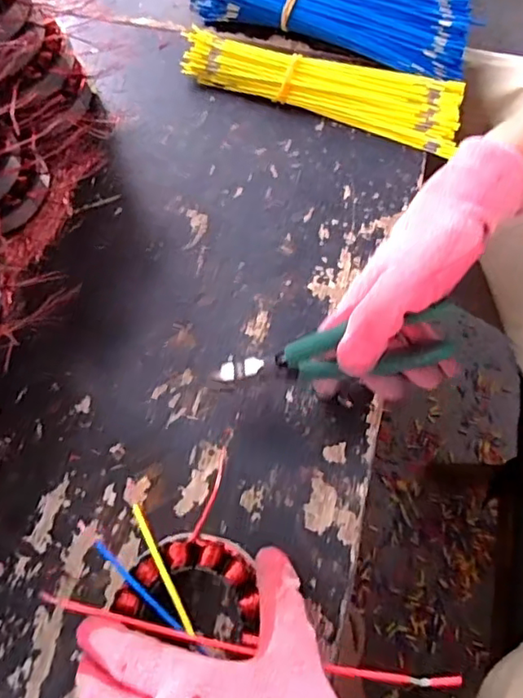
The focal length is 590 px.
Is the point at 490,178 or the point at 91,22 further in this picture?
the point at 91,22

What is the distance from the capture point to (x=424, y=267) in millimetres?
287

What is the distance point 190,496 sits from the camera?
1.254 feet

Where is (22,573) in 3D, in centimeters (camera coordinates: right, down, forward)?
(-14.3, 13.3, 37.7)

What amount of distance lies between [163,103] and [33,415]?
0.283 metres

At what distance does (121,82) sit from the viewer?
0.514 meters

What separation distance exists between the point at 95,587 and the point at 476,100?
1.631 feet

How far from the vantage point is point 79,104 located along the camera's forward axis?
0.483 meters

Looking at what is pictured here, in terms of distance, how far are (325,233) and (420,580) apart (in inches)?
24.64

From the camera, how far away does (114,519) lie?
1.255ft

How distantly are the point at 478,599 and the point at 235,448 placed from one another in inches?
24.72

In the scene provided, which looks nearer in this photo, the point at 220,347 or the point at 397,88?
the point at 220,347

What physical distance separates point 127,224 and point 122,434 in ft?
0.540

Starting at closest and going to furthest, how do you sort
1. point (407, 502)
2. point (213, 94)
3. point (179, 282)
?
point (179, 282)
point (213, 94)
point (407, 502)

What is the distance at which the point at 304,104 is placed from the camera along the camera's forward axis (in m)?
0.485

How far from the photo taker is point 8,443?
1.342 ft

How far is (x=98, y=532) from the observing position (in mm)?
380

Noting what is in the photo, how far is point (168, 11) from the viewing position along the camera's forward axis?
0.543 meters

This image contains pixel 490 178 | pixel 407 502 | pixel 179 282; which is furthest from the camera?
pixel 407 502

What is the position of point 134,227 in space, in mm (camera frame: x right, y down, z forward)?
(-99, -96, 462)

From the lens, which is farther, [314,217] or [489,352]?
[489,352]

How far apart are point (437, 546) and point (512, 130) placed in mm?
717

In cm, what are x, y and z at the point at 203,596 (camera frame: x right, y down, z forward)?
(-3.3, 14.3, 36.2)
